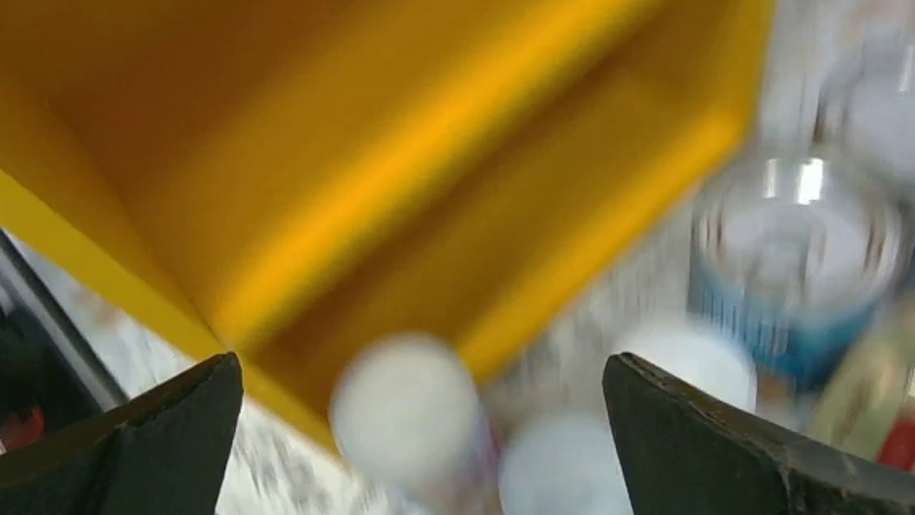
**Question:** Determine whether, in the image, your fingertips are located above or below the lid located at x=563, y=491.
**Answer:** Above

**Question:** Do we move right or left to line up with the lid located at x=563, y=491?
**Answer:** Right

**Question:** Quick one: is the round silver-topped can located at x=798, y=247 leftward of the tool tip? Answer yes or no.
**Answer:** No

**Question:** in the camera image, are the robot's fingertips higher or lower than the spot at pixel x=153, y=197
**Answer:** Lower

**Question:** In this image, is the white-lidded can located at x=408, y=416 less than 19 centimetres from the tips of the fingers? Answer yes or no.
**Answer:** Yes

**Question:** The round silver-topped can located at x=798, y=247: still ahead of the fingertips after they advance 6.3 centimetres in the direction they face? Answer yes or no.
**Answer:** Yes

